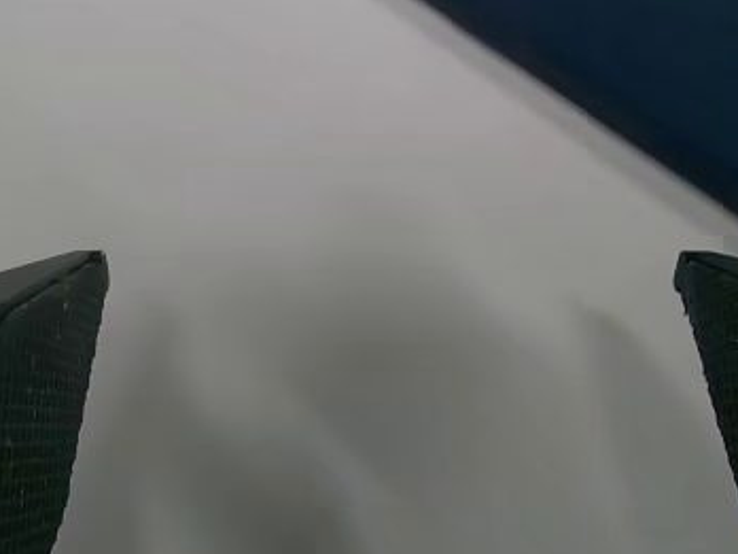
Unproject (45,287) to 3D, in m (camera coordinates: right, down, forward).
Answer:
(-0.033, 0.001, 0.084)

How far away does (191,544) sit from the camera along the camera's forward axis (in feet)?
0.379

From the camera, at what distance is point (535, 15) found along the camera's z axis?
0.598 feet

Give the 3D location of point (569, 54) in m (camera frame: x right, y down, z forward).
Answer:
(0.042, -0.047, 0.175)

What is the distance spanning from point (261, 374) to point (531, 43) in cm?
9.5

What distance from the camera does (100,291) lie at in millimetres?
101

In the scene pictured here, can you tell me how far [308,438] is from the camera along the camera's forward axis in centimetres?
12.5

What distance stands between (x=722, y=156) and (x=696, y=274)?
67mm

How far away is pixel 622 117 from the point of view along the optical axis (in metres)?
0.167

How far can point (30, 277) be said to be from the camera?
0.280 feet

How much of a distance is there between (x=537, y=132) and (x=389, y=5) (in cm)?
5.3

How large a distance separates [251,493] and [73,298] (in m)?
0.044

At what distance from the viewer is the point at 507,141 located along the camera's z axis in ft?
0.569

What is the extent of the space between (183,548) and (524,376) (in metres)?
0.057

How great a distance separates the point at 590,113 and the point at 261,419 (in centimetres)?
9.5

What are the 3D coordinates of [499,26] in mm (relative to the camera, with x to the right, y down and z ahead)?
(29, -55, 182)

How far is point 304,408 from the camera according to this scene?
0.128 meters

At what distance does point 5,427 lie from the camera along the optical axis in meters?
0.071
